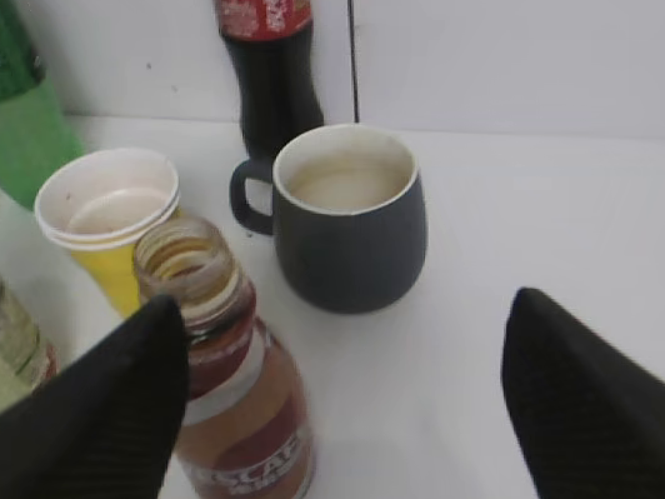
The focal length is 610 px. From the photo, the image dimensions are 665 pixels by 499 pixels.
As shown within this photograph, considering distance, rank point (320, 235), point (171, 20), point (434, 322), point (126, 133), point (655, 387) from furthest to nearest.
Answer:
point (126, 133), point (171, 20), point (434, 322), point (320, 235), point (655, 387)

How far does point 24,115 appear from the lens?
37.8cm

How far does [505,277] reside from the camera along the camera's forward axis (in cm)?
36.5

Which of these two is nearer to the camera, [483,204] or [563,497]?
[563,497]

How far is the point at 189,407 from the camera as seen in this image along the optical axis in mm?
213

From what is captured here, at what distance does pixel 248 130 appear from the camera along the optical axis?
430mm

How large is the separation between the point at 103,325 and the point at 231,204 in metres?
0.101

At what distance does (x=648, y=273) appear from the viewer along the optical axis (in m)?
0.360

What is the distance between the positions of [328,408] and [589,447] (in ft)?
0.779

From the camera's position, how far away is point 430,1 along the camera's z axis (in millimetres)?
396

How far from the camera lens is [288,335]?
0.347 meters

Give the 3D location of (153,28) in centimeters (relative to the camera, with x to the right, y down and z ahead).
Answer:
(-12.9, -16.0, 44.1)

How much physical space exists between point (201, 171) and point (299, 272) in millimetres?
160

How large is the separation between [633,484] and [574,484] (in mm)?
20

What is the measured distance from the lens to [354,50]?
434 mm

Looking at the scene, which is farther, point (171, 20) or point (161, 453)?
point (171, 20)

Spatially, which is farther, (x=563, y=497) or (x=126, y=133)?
(x=126, y=133)

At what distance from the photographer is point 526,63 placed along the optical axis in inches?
16.37

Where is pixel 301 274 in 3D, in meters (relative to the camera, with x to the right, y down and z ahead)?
(-0.017, 0.013, 0.334)

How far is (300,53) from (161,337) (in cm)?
30.8

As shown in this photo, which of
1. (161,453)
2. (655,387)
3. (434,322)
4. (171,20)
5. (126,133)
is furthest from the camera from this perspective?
(126,133)

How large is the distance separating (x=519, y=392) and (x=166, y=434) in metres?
0.064

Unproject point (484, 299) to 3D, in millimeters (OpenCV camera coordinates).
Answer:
(88, 29, 354)
